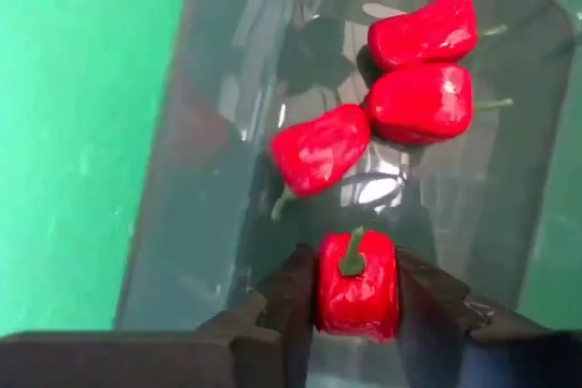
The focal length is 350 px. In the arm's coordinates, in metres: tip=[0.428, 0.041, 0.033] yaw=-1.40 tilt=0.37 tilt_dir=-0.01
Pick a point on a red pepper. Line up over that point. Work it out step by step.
Red pepper: at (356, 282)
Spot straight below the gripper: (350, 258)
Error right in the image ≈ -0.002 m
Error up in the image ≈ -0.004 m
Image right, in the arm's axes = (cos(yaw), sin(yaw)) = (cos(-1.40), sin(-1.40)) = (0.170, -0.985)
Image up, in the arm's axes = (-sin(yaw), cos(yaw)) = (0.985, 0.170)
Move = error right * image right + error up * image up = -0.002 * (0.170, -0.985) + (-0.004) * (0.985, 0.170) = (-0.004, 0.001) m
Target = tip + move = (0.428, 0.041) + (-0.004, 0.001) = (0.424, 0.042) m
Distance to move = sqrt((-0.004)^2 + 0.001^2) = 0.004 m
Already lined up (within 0.02 m)? 0.004 < 0.02, so yes
